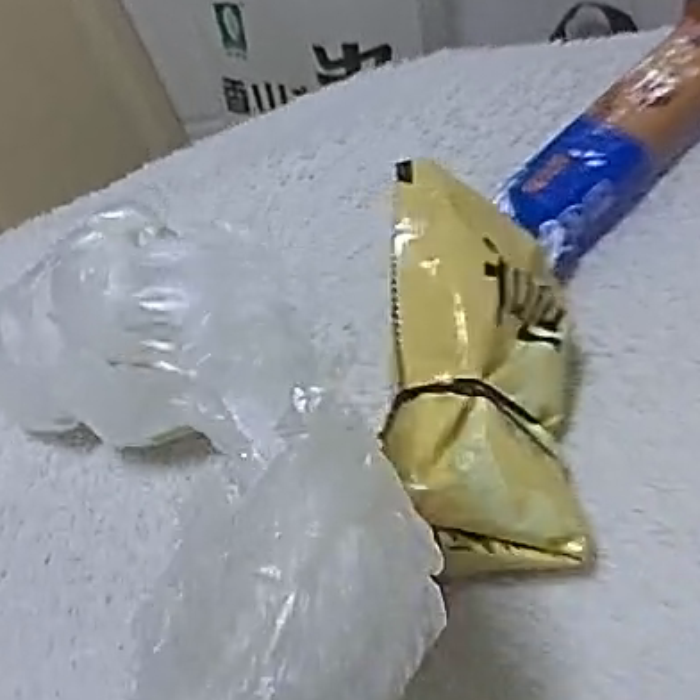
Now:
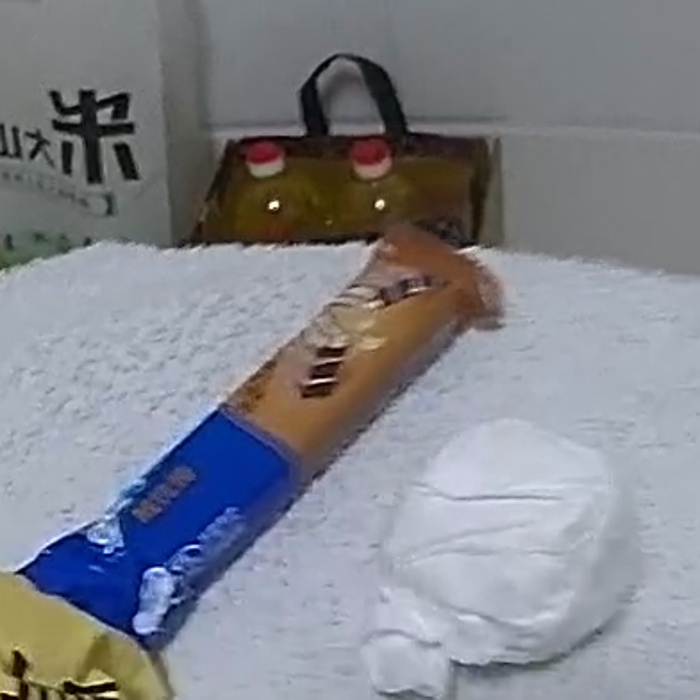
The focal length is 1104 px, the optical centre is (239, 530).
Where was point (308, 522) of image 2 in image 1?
[659, 206]
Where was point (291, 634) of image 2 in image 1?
[662, 269]
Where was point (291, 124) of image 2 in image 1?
hidden
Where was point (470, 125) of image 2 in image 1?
out of view
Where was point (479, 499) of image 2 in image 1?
out of view
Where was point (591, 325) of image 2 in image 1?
out of view
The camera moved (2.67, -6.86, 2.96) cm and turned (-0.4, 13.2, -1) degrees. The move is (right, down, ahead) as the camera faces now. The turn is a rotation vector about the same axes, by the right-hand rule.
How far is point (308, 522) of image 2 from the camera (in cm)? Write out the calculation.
In image 1: (659, 206)
Lens distortion: too large to triangulate
Estimated depth: about 19.7 cm
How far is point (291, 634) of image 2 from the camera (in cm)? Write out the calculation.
In image 1: (662, 269)
Lens distortion: too large to triangulate
Estimated depth: about 18.3 cm
